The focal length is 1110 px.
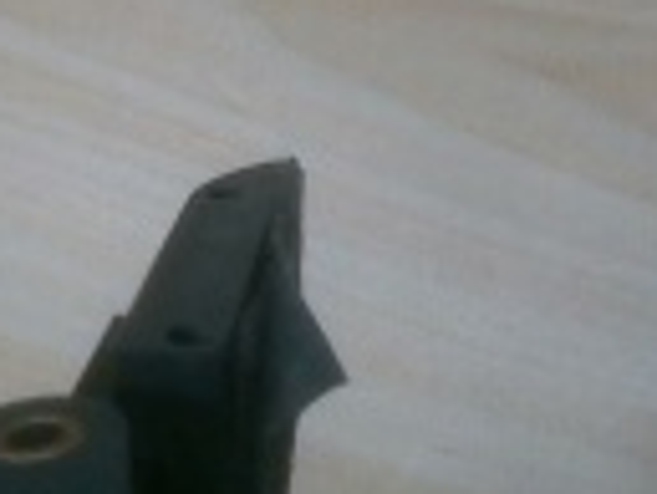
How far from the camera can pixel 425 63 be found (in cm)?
16.4

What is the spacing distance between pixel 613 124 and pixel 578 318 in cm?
2.9

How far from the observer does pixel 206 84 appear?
17.1 cm

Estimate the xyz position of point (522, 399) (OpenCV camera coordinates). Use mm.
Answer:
(25, 19, 143)

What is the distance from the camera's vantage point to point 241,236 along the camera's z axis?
91 millimetres

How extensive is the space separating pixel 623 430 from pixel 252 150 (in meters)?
0.067

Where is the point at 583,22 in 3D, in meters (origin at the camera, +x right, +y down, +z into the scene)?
(0.038, -0.033, 0.160)

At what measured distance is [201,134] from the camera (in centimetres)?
16.8

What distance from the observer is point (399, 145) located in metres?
0.160

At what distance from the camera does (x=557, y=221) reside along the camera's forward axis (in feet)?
0.492

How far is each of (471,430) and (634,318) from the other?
2.6 cm

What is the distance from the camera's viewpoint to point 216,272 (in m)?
0.085

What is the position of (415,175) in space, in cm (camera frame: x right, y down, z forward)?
(1.3, -1.0, 15.8)

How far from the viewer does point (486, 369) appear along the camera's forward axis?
145 mm

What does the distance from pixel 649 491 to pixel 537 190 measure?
0.140ft

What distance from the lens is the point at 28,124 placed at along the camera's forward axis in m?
0.177
